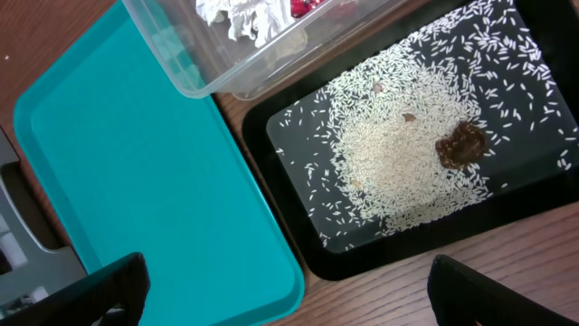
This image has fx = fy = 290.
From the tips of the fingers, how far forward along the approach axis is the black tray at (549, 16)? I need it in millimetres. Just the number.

192

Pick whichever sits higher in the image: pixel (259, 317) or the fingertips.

the fingertips

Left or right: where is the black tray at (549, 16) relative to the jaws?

right

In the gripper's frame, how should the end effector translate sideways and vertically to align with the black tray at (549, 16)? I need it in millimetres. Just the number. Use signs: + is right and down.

210, -80

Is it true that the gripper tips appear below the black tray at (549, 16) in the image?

yes

